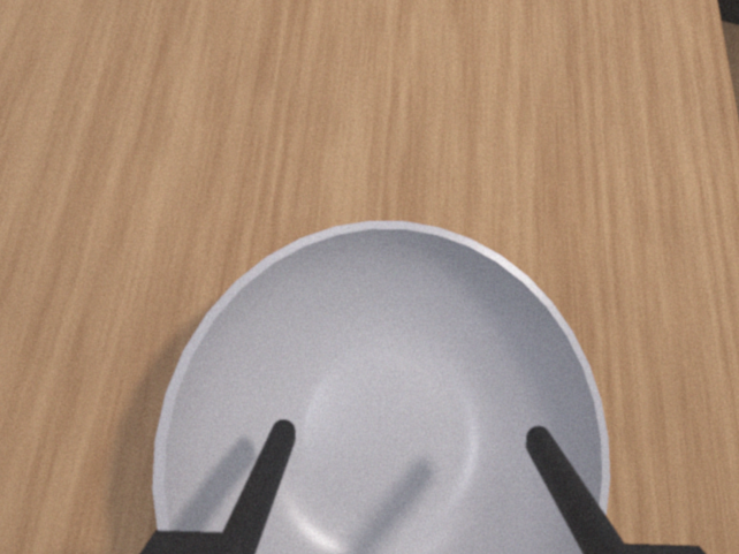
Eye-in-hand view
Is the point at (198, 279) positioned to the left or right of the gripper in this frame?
I'd say left.

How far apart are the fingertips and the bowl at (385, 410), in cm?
About 3.6 centimeters from the bowl at (385, 410).

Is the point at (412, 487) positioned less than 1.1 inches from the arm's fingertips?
no

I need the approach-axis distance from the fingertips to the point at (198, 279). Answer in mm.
The point at (198, 279) is 43 millimeters ahead.

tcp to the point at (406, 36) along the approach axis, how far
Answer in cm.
Looks like 11.9 centimeters.

